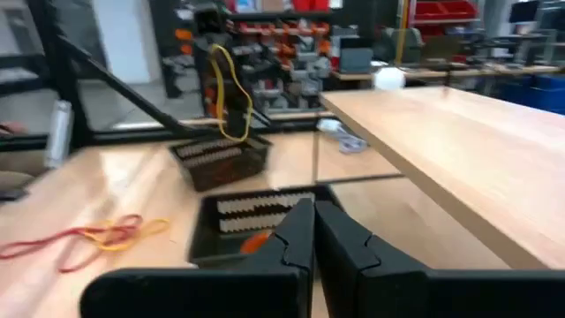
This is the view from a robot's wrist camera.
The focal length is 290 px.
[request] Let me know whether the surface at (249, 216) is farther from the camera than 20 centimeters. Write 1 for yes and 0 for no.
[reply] 1
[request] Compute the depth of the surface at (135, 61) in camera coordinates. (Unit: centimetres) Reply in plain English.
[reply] The surface at (135, 61) appears at a camera distance of 388.7 centimeters.
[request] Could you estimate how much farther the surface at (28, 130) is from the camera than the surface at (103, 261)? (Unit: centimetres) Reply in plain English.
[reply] The depth of the surface at (28, 130) exceeds that of the surface at (103, 261) by 38.6 centimeters.
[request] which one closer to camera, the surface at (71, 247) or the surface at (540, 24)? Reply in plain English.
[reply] In the comparison between the surface at (71, 247) and the surface at (540, 24), the closer to the camera is the surface at (71, 247).
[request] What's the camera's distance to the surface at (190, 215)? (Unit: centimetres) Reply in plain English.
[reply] The camera sees the surface at (190, 215) at a depth of 39.4 centimeters.
